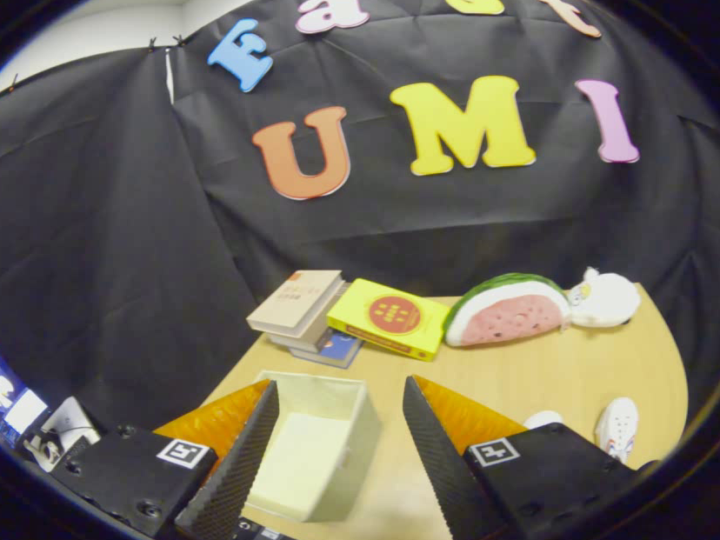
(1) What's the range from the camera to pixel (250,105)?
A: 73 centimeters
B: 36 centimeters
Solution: A: 73 centimeters
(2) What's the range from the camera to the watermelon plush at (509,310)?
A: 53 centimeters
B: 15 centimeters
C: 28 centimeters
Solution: A: 53 centimeters
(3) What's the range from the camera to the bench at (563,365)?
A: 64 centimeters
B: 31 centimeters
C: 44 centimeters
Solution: C: 44 centimeters
